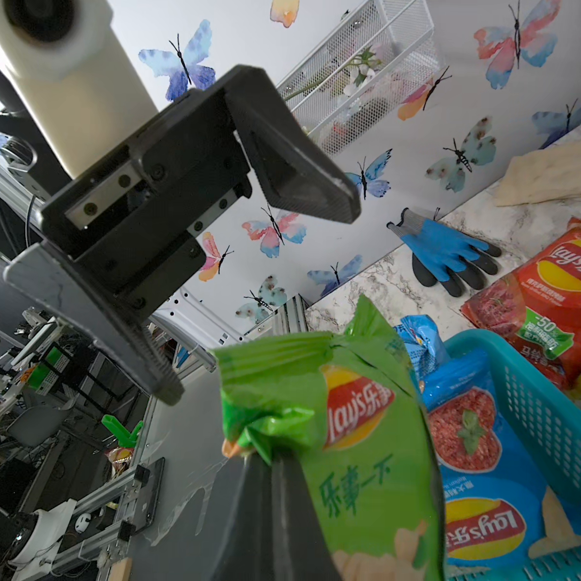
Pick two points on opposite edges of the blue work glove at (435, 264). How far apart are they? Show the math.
Real size ≈ 11.7 cm
Edges: (426, 286), (451, 228)
Size in pixels = √((451 - 426)² + (286 - 228)²) = 63 px
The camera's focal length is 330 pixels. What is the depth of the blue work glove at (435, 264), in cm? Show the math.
Distance = focal length · real size / size in pixels = 330 · 11.7 / 63 = 61.3 cm
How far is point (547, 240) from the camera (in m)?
0.500
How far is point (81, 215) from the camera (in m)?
0.140
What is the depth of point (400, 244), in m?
0.784
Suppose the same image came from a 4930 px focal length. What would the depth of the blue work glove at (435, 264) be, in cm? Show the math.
Distance = focal length · real size / size in pixels = 4930 · 11.7 / 63 = 915.6 cm
